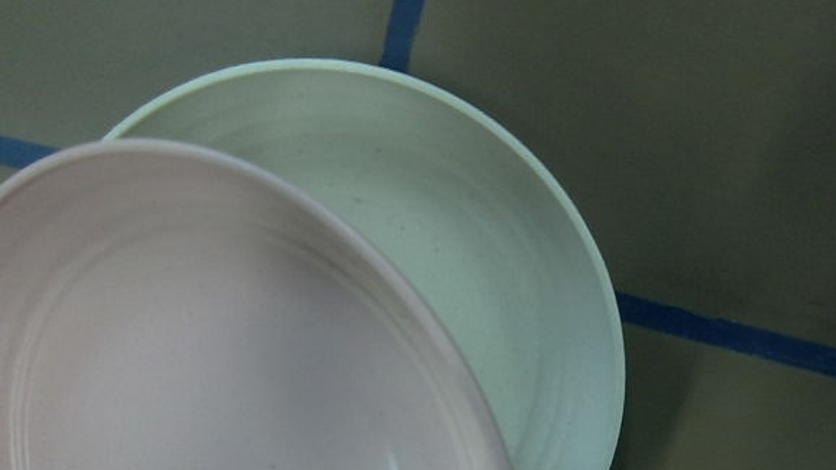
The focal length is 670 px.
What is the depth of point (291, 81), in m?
0.203
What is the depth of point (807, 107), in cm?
22.0
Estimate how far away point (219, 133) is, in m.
0.214
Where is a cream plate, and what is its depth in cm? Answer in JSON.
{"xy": [402, 159], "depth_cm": 21.9}
